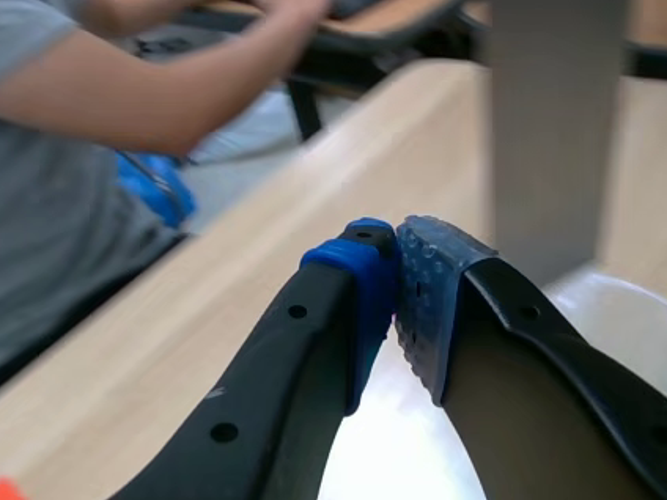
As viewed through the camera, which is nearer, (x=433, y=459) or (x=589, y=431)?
(x=589, y=431)

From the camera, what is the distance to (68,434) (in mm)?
367

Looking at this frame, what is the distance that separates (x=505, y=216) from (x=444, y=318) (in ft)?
0.21

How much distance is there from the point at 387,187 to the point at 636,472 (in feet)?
1.40

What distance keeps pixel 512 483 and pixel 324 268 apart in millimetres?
44

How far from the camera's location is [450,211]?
0.44m

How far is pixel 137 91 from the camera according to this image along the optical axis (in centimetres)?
57.3

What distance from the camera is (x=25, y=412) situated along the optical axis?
1.275ft

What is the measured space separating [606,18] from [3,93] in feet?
1.70

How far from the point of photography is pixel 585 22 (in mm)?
132

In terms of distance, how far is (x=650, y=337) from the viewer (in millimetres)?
237

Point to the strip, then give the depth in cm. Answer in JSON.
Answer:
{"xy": [554, 36], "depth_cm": 13.1}

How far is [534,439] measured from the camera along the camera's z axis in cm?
8.3

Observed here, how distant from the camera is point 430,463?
0.980 feet

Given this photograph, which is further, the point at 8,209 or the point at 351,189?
the point at 8,209

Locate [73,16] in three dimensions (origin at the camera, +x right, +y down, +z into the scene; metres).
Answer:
(-0.343, -0.309, 0.803)

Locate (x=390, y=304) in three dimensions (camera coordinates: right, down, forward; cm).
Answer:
(1.1, 1.1, 12.2)

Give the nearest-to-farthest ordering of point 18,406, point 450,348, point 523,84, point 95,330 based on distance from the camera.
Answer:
point 450,348
point 523,84
point 18,406
point 95,330
